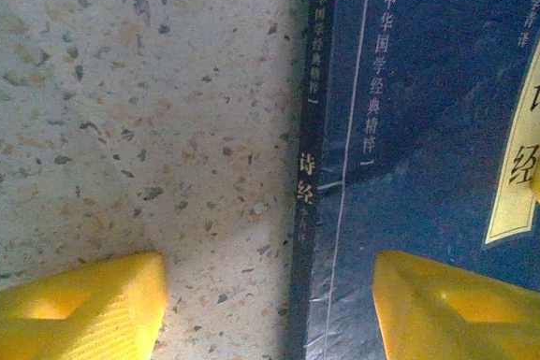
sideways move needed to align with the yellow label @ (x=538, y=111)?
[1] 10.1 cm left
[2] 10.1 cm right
2
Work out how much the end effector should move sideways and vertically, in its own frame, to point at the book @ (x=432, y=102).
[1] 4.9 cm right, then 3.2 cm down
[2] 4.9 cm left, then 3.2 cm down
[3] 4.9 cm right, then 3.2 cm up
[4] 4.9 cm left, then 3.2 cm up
3
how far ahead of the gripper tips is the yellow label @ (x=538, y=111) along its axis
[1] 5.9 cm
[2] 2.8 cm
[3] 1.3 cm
1
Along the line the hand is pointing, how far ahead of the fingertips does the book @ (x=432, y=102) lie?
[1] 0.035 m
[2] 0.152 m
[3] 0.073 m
1
